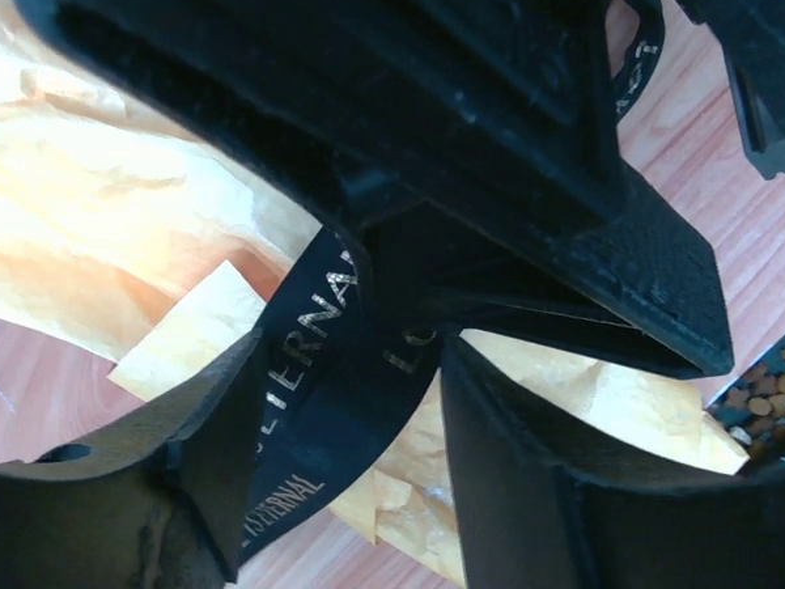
[request] Determine how far the end effector tips are from the black printed strap at (351, 369). Use m.
[reply] 0.006
